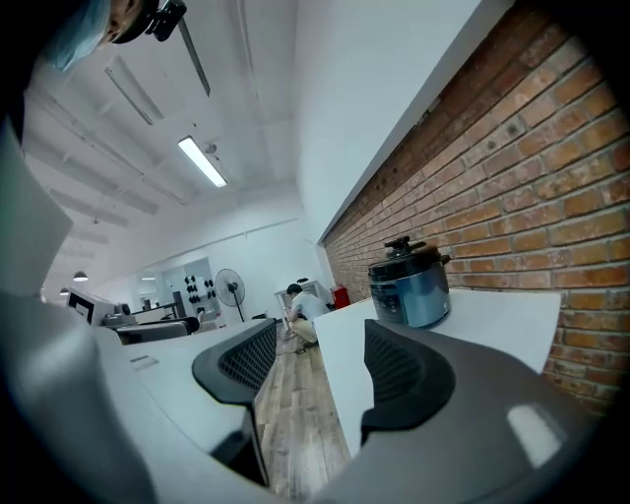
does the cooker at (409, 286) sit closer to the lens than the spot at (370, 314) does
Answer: yep
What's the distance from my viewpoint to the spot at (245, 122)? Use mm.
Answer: 1593 millimeters
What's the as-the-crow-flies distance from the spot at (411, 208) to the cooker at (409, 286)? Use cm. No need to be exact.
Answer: 48 centimeters
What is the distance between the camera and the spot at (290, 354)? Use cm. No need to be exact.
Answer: 164 centimeters
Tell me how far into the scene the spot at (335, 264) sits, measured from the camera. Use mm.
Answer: 2550 millimeters
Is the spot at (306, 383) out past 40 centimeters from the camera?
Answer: yep
